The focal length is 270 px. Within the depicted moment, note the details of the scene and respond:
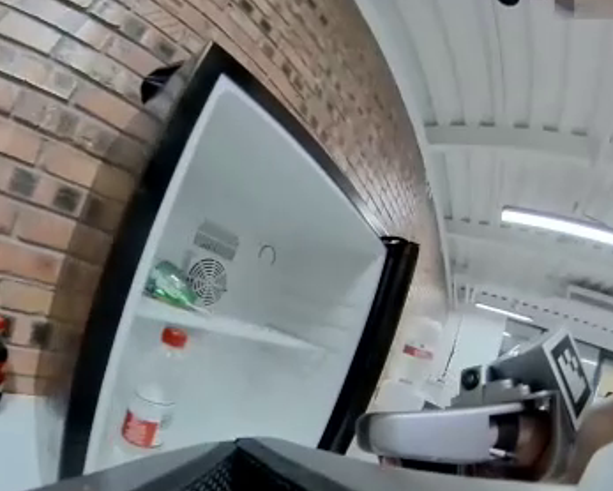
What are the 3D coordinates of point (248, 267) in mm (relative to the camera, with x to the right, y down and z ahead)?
(-107, 40, 493)

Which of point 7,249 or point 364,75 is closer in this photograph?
point 7,249

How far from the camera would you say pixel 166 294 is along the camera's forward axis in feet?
0.90

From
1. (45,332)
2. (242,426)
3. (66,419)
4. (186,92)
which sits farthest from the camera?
(242,426)

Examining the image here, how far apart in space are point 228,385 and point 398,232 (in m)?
1.47

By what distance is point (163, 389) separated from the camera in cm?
24.3

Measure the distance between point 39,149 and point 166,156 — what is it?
35.4 cm

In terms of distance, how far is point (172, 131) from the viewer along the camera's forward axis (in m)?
0.16

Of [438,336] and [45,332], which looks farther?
[438,336]

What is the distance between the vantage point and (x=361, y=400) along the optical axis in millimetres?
400

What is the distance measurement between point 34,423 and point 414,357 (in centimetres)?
187.0

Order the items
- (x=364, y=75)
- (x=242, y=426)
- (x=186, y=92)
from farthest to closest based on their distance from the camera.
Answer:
1. (x=364, y=75)
2. (x=242, y=426)
3. (x=186, y=92)

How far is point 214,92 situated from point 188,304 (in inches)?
8.61

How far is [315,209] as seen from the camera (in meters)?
0.38

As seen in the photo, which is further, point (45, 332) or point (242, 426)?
point (242, 426)

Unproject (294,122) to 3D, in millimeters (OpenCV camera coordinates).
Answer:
(-8, -117, 257)

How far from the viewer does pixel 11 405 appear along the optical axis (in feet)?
0.66

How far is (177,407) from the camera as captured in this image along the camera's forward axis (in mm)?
374

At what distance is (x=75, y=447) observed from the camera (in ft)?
0.34

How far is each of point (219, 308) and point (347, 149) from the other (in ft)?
2.79

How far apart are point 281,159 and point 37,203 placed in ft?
1.26

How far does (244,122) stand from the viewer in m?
0.24

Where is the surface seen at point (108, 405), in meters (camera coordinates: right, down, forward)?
(-0.133, 0.107, 0.127)
